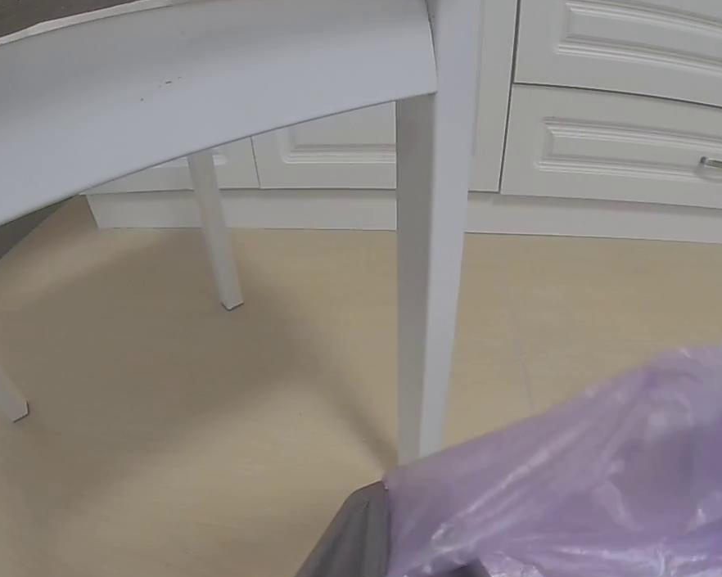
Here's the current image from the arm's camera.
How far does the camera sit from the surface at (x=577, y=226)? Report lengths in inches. 27.2 inches
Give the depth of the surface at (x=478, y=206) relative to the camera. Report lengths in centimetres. 70.1 centimetres
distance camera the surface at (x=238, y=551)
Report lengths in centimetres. 33.5 centimetres
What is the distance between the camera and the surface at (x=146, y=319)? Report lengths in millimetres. 590 millimetres
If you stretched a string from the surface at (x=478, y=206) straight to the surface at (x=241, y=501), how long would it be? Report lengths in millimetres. 569 millimetres
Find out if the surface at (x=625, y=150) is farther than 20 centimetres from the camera yes
